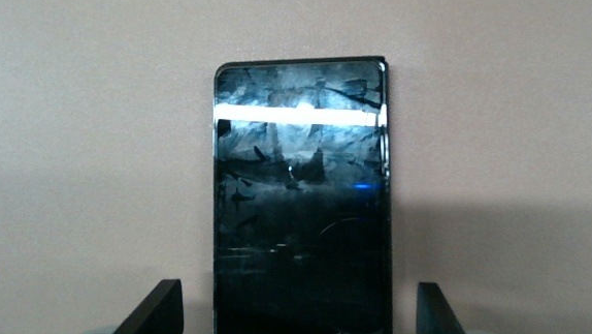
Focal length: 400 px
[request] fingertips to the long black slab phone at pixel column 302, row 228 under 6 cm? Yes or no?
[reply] Yes.
